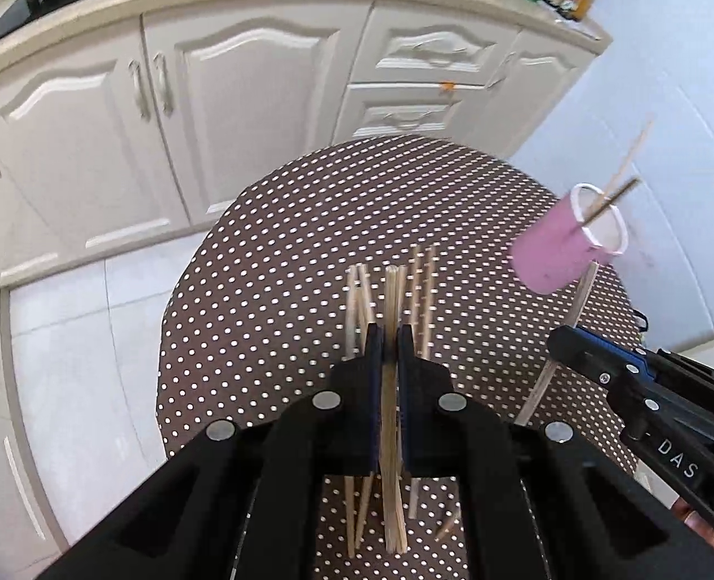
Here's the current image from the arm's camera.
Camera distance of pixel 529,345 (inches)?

12.4

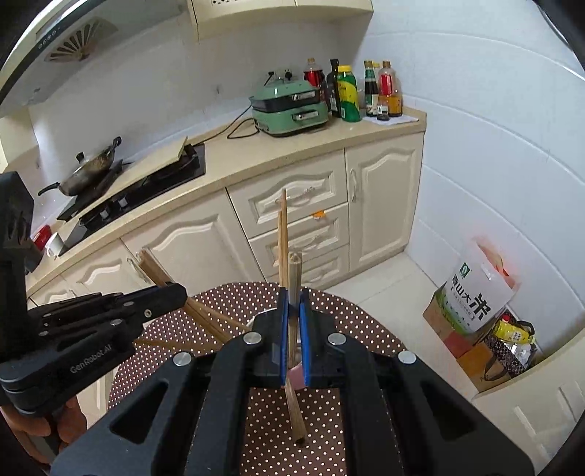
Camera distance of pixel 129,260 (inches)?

25.2

